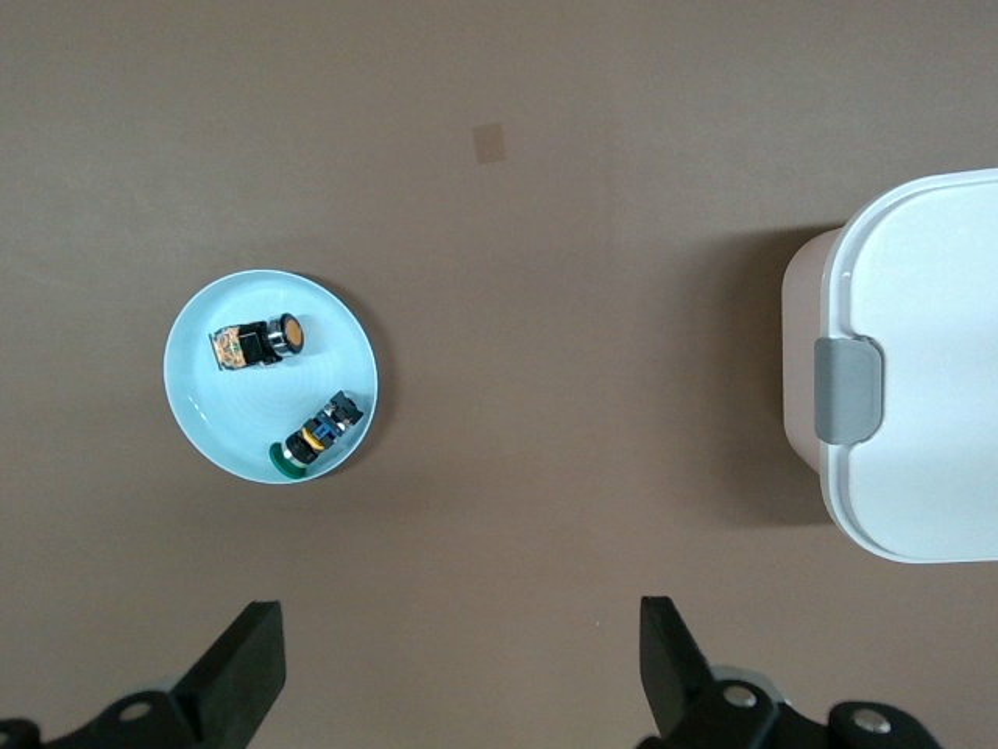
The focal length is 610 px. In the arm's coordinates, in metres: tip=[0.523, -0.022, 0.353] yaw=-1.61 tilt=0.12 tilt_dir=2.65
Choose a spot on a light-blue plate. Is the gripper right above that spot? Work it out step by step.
Light-blue plate: at (234, 414)
Going straight down, the gripper lands at: (513, 373)
Offset right in the image ~ -0.249 m
Offset up in the image ~ -0.035 m
Image right, in the arm's axes = (cos(yaw), sin(yaw)) = (cos(-1.61), sin(-1.61)) = (-0.039, -0.999)
Image up, in the arm's axes = (-sin(yaw), cos(yaw)) = (0.999, -0.039)
Move = offset right * image right + offset up * image up = -0.249 * (-0.039, -0.999) + (-0.035) * (0.999, -0.039) = (-0.025, 0.250) m
Target = tip + move = (0.523, -0.022) + (-0.025, 0.250) = (0.498, 0.228) m
Length of the move = sqrt((-0.025)**2 + 0.250**2) = 0.251 m
Lined up (within 0.02 m)? 0.251 >= 0.02, so no
